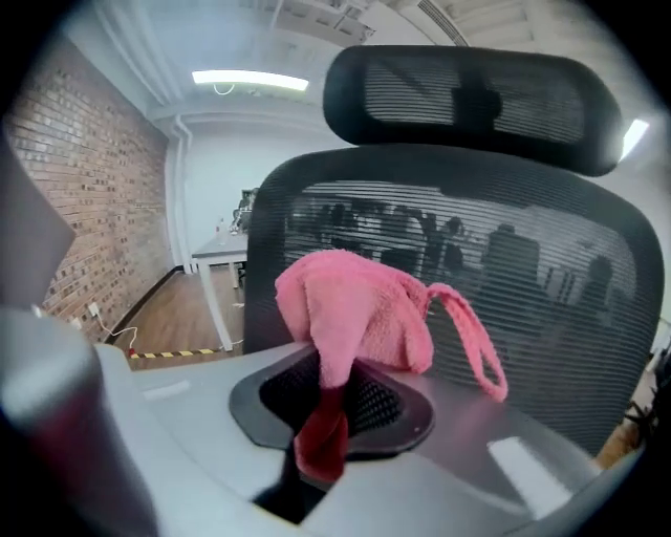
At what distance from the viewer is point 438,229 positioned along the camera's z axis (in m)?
0.119

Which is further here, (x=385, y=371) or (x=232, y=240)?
(x=232, y=240)

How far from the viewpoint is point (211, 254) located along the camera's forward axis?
728 mm

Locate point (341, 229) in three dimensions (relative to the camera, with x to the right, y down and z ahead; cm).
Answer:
(0.5, -3.4, 14.6)

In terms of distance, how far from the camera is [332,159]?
0.153 metres

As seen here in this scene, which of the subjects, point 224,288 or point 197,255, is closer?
point 197,255

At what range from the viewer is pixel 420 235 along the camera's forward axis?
0.124 meters

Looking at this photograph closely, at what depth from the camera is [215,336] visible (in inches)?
41.17

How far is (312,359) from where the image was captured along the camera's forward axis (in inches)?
3.15

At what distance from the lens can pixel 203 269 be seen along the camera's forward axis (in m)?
0.736

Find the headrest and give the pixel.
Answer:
(472,90)

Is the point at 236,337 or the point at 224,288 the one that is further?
the point at 224,288

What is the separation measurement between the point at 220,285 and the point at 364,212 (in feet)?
7.564

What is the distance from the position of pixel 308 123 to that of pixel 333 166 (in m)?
2.714

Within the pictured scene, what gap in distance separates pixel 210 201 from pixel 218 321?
2.203 metres

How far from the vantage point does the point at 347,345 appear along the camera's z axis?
0.276 feet

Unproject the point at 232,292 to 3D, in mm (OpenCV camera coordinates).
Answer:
(-1272, 335, 1719)
